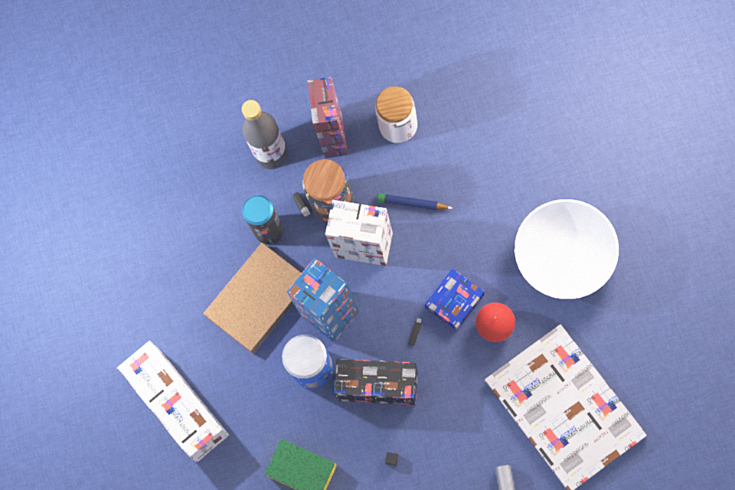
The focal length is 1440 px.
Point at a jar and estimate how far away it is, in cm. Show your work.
Pixel: (396, 114)
Opposite edges: (377, 118), (414, 110)
Span in pixels = √((414 − 377)² + (118 − 110)²) = 38 px
Real span ≈ 6.5 cm
Depth = focal length × real span / span in pixels = 1440 × 6.5 / 38 = 246.3 cm
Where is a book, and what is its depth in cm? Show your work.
Pixel: (565, 408)
Opposite edges: (523, 352), (608, 464)
Span in pixels = √((608 − 523)² + (464 − 352)²) = 141 px
Real span ≈ 23.4 cm
Depth = focal length × real span / span in pixels = 1440 × 23.4 / 141 = 239.0 cm
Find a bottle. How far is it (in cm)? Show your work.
Pixel: (263, 136)
Opposite edges: (247, 142), (277, 127)
Span in pixels = √((277 − 247)² + (142 − 127)²) = 34 px
Real span ≈ 5.8 cm
Depth = focal length × real span / span in pixels = 1440 × 5.8 / 34 = 245.6 cm
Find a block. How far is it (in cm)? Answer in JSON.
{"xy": [391, 458], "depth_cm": 242.6}
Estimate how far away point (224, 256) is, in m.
2.56
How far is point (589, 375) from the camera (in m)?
2.44
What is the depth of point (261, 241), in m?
2.55
